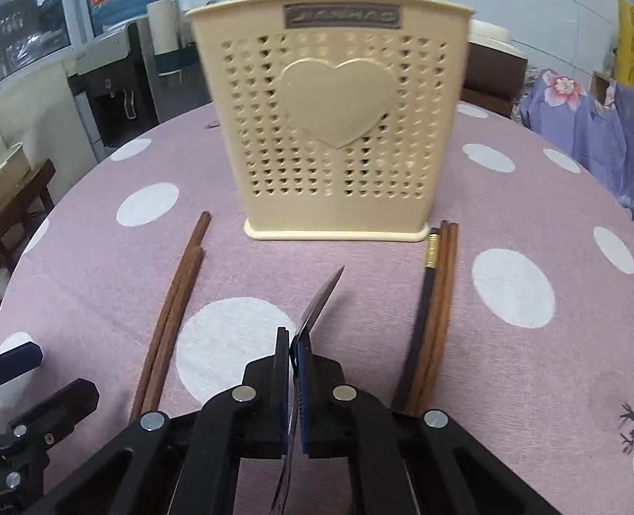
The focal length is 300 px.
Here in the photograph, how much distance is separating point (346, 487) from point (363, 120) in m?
0.175

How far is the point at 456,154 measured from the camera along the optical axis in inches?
11.77

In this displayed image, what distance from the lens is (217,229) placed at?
217 mm

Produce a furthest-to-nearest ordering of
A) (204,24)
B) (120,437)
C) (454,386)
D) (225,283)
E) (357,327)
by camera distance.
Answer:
(225,283), (357,327), (454,386), (204,24), (120,437)

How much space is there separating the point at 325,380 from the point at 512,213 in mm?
236

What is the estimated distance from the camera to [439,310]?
15.6 cm

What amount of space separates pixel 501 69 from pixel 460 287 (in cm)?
64.8

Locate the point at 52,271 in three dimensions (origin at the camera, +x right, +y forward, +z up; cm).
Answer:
(-24.2, 19.0, -1.3)

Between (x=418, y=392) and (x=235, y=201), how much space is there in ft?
0.661

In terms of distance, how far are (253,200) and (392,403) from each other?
145 mm

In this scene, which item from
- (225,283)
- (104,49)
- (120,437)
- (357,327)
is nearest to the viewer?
(120,437)

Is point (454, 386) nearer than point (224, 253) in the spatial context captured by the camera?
Yes

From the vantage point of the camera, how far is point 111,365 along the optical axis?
0.136 meters

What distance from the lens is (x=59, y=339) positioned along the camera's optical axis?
14.4 cm

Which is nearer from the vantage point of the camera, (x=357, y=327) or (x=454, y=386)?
(x=454, y=386)

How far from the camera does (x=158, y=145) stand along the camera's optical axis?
1.160 ft

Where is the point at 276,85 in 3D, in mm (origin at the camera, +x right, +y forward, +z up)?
(-18, 127, 85)

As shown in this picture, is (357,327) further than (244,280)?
No

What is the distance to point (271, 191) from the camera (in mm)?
183

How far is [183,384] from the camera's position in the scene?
0.434 ft

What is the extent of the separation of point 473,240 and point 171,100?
0.918 meters

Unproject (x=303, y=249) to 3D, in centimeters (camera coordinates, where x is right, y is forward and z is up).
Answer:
(-0.9, 20.0, 0.6)

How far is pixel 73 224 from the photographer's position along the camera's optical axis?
0.238 metres
